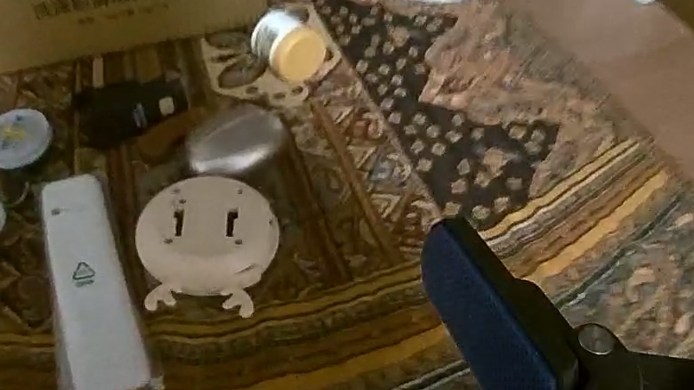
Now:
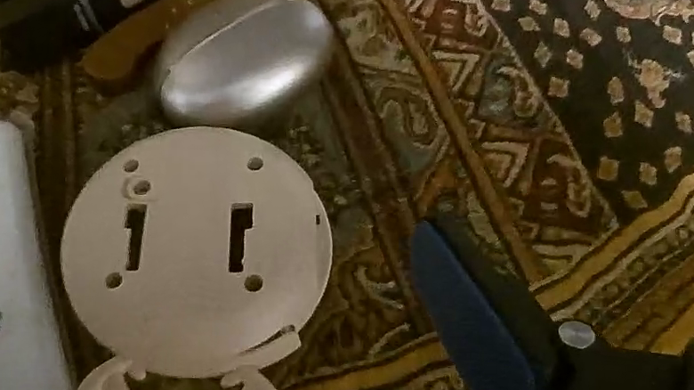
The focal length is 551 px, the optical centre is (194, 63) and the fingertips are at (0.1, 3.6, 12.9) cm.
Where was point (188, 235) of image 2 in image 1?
[206, 221]
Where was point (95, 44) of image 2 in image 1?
[144, 135]
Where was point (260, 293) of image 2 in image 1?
[243, 246]
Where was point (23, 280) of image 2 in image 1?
[106, 257]
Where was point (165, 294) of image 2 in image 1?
[193, 248]
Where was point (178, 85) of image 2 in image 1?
[196, 157]
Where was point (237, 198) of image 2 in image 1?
[231, 206]
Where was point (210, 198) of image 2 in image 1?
[218, 204]
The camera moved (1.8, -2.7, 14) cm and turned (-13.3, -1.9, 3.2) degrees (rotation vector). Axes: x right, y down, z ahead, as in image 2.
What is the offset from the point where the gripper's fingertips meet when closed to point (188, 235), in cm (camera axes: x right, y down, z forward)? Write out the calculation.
In image 1: (206, 221)
Lens distortion: small
Corrected for the turn = (206, 221) rotated by (13.3, 1.9, -3.2) degrees = (229, 88)
Parallax in y = 88 - 235 = -147 px
Pixels from centre = 88 - 63 = 25 px
Depth = (focal length · move down - pixels from centre · move ahead) / parallax = (551 · (-2.7) - 25 · 14) / (-147) = (-1487.7 - 350) / (-147) = -1837.7 / (-147) = 12.5 cm
Right of the camera = (x - centre x) · depth / focal length = (188 - 194) · 12.5 / 551 = -0.1 cm
Down from the camera = (y - centre y) · depth / focal length = (235 - 63) · 12.5 / 551 = 3.9 cm
From the fingertips = (right, down, depth) - fingertips = (-0.1, 3.9, 12.5) - (0.1, 3.6, 12.9) = (-0.2, 0.3, -0.4) cm
Between the fingers? yes
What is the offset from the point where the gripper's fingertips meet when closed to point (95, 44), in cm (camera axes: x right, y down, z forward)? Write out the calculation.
In image 1: (144, 135)
Lens distortion: small
Corrected for the turn = (144, 135) rotated by (13.3, 1.9, -3.2) degrees = (163, 9)
Parallax in x = 163 - 95 = 68 px
Pixels from centre = 163 - 194 = -31 px
Depth = (focal length · move right - pixels from centre · move ahead) / parallax = (551 · 1.8 - (-31) · 14) / 68 = (991.8 - (-434)) / 68 = 1425.8 / 68 = 21.0 cm
Right of the camera = (x - centre x) · depth / focal length = (95 - 194) · 21.0 / 551 = -3.8 cm
Down from the camera = (y - centre y) · depth / focal length = (44 - 63) · 21.0 / 551 = -0.7 cm
From the fingertips = (right, down, depth) - fingertips = (-3.8, -0.7, 21.0) - (0.1, 3.6, 12.9) = (-3.9, -4.3, 8.1) cm
Between the fingers? no
